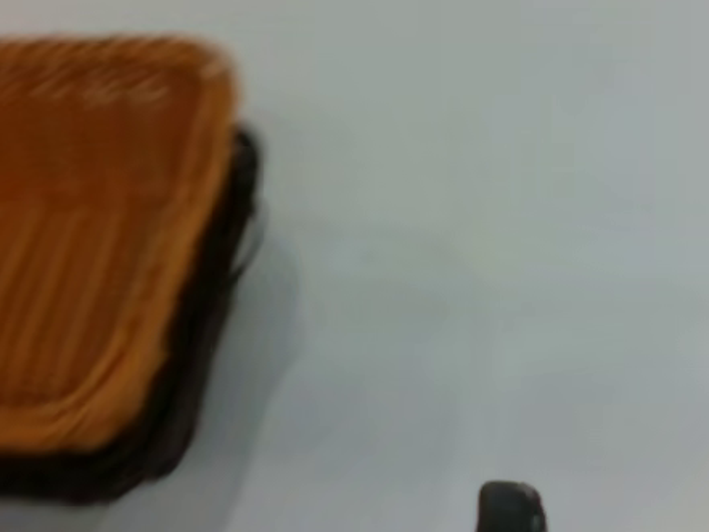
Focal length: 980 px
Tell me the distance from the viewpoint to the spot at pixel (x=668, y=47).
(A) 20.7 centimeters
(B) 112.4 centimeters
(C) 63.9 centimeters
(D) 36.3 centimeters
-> C
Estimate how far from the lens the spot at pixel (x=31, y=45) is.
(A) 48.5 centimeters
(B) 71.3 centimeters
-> A
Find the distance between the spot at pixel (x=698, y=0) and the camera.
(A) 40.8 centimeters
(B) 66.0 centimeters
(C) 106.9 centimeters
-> B
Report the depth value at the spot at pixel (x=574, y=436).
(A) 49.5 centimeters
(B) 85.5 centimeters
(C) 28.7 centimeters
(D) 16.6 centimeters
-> A
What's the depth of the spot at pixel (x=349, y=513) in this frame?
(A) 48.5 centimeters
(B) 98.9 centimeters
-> A
